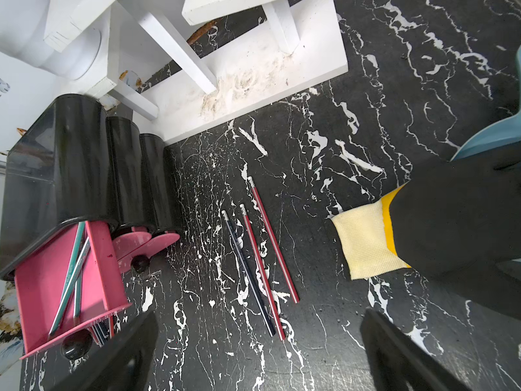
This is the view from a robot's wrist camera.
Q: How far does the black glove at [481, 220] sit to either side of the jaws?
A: Right 0.209 m
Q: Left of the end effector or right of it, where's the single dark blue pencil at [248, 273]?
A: Left
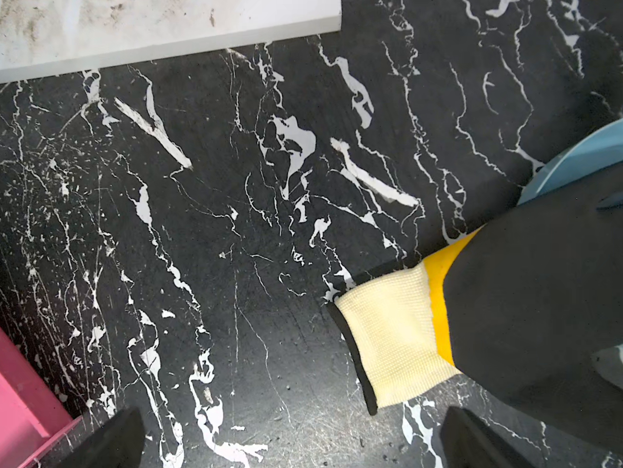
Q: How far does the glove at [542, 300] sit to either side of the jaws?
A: Right 0.141 m
